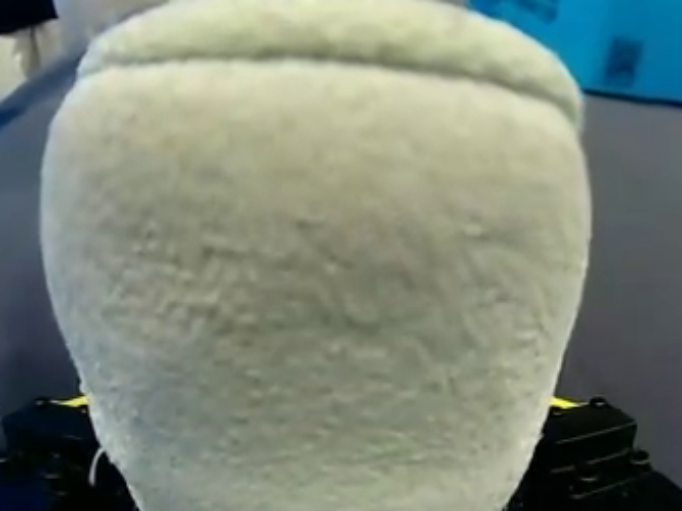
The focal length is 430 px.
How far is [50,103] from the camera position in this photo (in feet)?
1.120

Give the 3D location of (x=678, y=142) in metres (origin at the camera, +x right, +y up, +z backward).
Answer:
(0.299, 0.092, -0.282)

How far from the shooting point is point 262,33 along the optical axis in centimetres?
3.9

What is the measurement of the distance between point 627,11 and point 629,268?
0.281 metres

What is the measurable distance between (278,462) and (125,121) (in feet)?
0.142

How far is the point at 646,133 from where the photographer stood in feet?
0.941

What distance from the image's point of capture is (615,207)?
21.2 centimetres

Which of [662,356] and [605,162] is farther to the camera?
[605,162]

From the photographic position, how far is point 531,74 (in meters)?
0.041

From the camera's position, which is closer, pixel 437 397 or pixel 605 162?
pixel 437 397

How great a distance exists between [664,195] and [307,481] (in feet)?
0.930

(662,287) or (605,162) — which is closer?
(662,287)

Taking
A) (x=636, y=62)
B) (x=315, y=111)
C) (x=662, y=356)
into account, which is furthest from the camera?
(x=636, y=62)

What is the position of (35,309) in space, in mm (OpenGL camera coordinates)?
(-135, -27, -156)

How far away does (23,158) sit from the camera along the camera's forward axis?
0.259 m

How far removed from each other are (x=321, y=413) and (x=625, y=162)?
0.977ft

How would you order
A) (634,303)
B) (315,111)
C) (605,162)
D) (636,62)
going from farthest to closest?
(636,62) → (605,162) → (634,303) → (315,111)

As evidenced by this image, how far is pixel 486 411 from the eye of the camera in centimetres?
5.0

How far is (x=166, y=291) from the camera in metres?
0.042

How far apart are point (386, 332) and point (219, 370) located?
0.061ft

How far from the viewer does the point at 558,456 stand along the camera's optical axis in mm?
66

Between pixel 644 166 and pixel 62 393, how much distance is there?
35.9cm

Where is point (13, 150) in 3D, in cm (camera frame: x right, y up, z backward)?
(-26.8, 8.2, -27.0)
